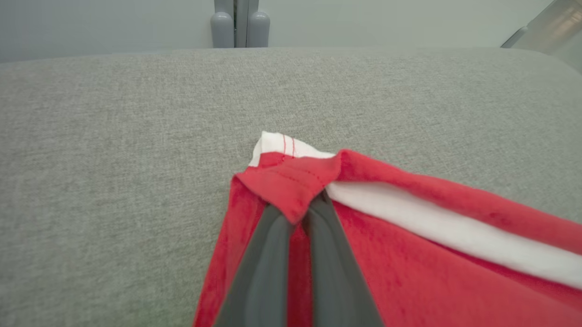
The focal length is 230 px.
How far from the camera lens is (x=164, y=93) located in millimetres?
136

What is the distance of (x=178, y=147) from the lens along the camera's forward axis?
0.117m

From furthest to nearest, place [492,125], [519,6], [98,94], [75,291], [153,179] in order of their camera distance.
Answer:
[519,6] > [492,125] > [98,94] > [153,179] > [75,291]

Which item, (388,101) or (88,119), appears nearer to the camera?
(88,119)

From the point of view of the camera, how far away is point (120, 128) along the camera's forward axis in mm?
118

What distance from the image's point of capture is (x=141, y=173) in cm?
10.7

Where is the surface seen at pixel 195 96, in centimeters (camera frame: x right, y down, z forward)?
(-5.9, -4.2, 13.9)

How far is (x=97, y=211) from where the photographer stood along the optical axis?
95 millimetres

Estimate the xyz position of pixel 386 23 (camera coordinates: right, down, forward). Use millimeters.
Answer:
(221, -323, 507)

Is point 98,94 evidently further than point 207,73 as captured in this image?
No

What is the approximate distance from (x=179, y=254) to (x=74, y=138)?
3.25 inches

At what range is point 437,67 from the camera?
216 mm

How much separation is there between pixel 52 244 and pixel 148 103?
8.1 cm

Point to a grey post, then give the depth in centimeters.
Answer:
(241, 23), 41.3 centimeters

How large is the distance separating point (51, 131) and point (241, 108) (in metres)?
0.097

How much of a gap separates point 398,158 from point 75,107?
0.618 ft

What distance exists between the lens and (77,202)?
0.312 ft

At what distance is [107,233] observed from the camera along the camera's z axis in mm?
92

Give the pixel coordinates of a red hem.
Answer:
[292, 181]
